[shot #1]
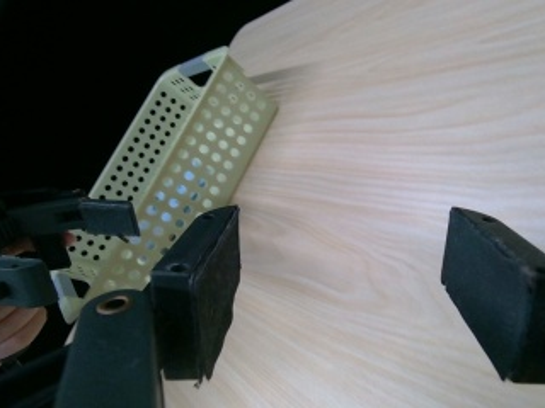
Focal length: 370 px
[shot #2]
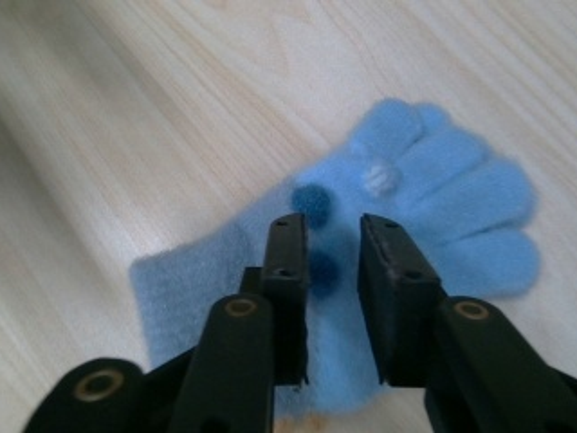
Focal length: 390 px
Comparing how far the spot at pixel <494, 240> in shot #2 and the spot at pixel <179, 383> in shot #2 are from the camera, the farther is the spot at pixel <494, 240> in shot #2.
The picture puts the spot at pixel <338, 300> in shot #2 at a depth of 118 mm.
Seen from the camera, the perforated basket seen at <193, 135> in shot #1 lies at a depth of 364 mm.
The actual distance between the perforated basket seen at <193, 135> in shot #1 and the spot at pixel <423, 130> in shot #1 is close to 215 mm.
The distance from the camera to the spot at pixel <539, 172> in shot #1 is 173 mm.
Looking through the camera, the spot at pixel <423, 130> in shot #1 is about 242 mm away.
